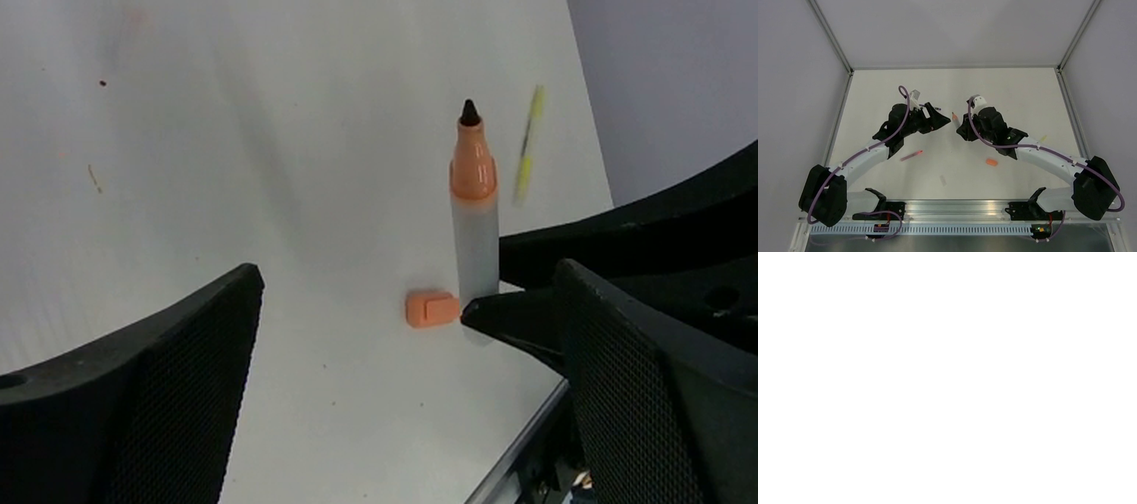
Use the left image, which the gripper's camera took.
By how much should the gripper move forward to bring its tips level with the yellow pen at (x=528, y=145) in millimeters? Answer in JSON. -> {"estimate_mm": 323}
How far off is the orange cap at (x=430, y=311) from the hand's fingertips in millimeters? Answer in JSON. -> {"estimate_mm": 260}
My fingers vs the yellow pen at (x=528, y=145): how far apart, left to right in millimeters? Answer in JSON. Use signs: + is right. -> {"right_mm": 121}
